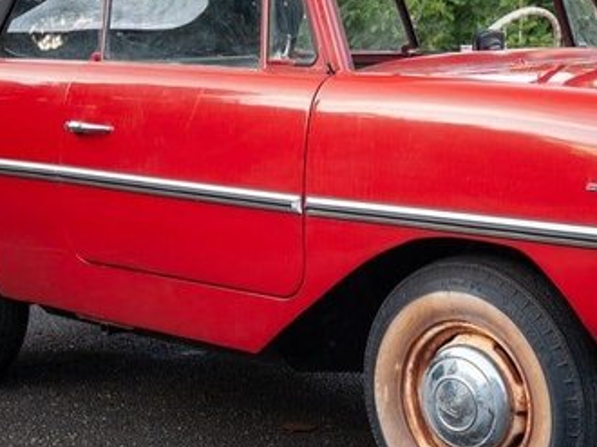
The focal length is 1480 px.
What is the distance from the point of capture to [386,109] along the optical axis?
11.8 feet

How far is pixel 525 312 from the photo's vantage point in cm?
332

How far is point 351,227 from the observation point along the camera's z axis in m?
3.65

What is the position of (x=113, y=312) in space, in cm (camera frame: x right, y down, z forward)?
(-54, 26, 439)

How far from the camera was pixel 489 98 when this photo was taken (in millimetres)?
3423

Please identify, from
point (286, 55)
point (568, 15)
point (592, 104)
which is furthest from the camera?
point (568, 15)

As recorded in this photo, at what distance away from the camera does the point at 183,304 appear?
4.15 m

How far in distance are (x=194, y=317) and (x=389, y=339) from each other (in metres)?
0.71

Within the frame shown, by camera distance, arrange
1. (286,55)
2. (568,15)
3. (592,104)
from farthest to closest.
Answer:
(568,15)
(286,55)
(592,104)

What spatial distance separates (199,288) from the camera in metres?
4.10

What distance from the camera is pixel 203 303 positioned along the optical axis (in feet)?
13.4

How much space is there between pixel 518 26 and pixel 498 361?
1.62m

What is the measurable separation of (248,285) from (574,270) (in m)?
1.04

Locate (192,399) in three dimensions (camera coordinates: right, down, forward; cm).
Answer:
(-34, 57, 490)

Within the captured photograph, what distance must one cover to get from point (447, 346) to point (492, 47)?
1.30 meters

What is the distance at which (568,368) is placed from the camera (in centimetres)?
327

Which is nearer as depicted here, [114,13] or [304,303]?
[304,303]

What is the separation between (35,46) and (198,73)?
2.91 feet

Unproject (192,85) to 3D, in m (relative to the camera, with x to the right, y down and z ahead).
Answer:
(-0.29, -0.38, 4.09)

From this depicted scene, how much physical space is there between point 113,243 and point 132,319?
0.23 meters

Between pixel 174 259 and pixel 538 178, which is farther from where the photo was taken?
pixel 174 259

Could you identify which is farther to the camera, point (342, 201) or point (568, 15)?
point (568, 15)

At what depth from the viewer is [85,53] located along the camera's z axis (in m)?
4.61
